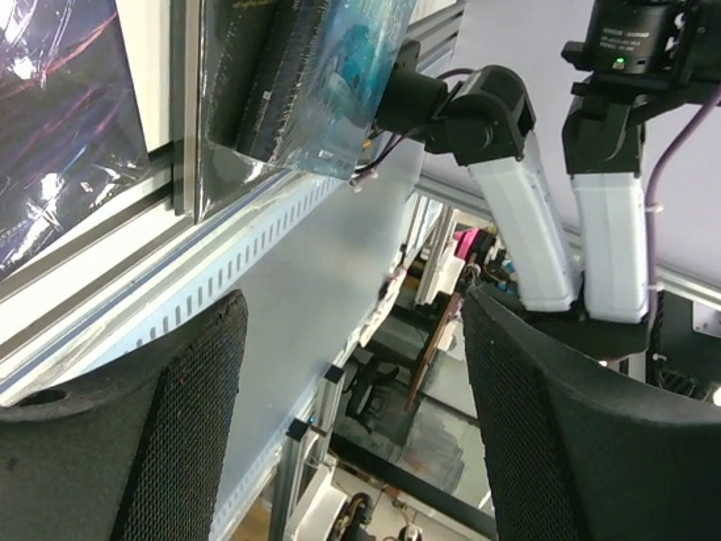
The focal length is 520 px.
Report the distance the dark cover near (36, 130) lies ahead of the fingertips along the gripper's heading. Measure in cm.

5.4

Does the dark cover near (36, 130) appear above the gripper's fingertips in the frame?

yes

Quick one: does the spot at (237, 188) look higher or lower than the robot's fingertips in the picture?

higher

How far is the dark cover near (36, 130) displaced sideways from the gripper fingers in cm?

left: 10.6

